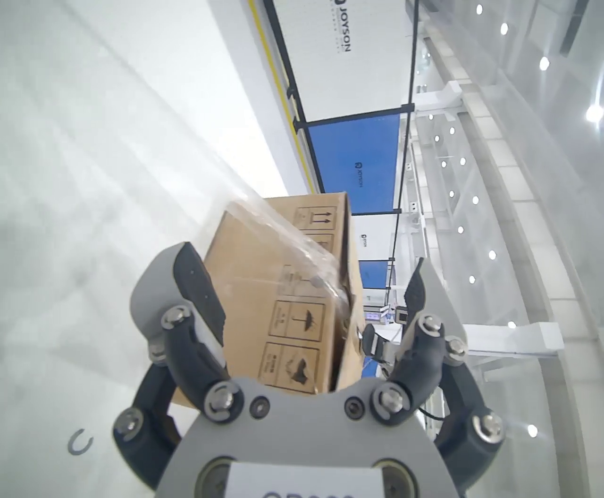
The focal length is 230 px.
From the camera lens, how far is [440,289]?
9.8 centimetres

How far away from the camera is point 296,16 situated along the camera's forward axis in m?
1.647

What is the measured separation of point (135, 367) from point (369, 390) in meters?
0.219

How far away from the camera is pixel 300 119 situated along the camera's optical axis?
2379mm

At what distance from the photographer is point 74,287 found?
14.9 cm

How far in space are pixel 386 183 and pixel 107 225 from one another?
9.982ft

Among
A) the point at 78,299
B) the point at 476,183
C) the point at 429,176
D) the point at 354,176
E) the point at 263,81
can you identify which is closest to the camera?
the point at 78,299

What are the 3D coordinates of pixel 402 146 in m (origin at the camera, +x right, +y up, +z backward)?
(1.044, 1.136, -2.460)

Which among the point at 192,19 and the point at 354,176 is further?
the point at 354,176

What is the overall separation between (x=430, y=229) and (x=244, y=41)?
642.7cm

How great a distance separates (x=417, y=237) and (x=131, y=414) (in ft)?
23.040

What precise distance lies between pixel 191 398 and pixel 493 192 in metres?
6.833

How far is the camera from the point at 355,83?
1.983 m

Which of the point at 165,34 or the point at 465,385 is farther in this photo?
the point at 165,34

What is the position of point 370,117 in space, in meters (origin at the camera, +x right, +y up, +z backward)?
(0.621, 1.315, -2.210)

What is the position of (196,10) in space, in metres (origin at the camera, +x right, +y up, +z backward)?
(-0.133, 0.282, -0.242)

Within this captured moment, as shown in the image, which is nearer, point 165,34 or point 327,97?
point 165,34

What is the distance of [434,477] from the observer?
4.5cm

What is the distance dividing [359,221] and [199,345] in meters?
3.637

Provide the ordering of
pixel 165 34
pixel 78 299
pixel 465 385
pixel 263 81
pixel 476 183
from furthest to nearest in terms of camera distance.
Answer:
pixel 476 183, pixel 263 81, pixel 165 34, pixel 78 299, pixel 465 385

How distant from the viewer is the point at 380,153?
2524 mm

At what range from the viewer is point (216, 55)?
0.924 feet

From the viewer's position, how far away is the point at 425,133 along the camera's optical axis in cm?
695.9
